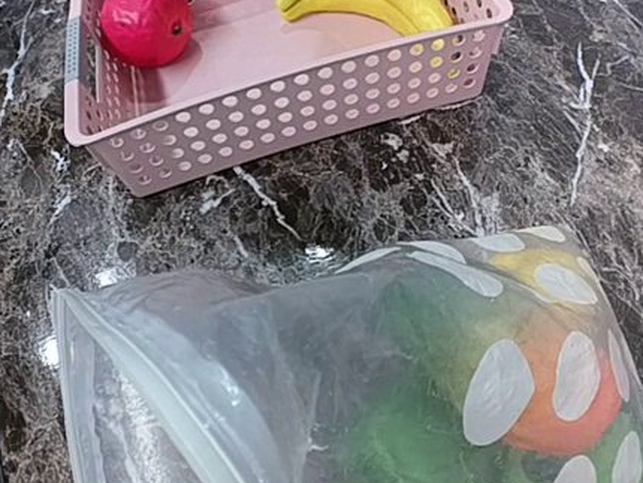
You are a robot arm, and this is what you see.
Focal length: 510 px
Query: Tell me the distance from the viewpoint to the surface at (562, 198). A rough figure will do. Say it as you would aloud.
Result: Thirteen inches.
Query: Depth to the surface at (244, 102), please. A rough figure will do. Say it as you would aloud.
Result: Twelve inches.
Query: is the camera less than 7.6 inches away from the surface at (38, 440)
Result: Nope.
